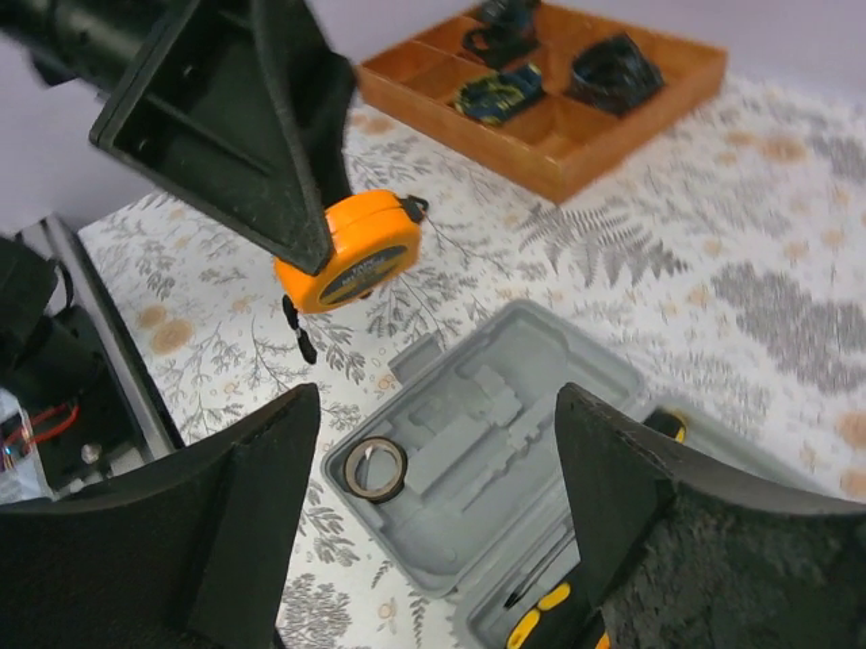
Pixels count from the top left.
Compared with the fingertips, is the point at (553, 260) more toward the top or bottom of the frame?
top
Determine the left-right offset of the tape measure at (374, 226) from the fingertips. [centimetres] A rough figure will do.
2 cm to the left
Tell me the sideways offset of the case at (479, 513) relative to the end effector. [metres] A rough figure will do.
0.03 m to the right
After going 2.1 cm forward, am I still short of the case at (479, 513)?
yes
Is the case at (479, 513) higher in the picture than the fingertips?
no
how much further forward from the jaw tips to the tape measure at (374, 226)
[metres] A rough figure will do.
approx. 0.07 m
